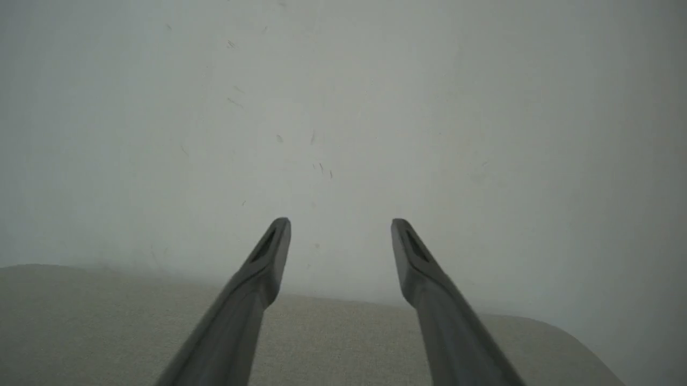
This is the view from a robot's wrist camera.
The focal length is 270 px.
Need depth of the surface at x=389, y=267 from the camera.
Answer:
By my estimate, the surface at x=389, y=267 is 0.533 m from the camera.
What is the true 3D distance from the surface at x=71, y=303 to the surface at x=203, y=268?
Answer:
The surface at x=71, y=303 and the surface at x=203, y=268 are 0.237 m apart.
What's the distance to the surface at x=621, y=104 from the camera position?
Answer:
The z-distance from the camera to the surface at x=621, y=104 is 0.400 m.
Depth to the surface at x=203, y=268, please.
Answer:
The range from the camera to the surface at x=203, y=268 is 0.601 m.
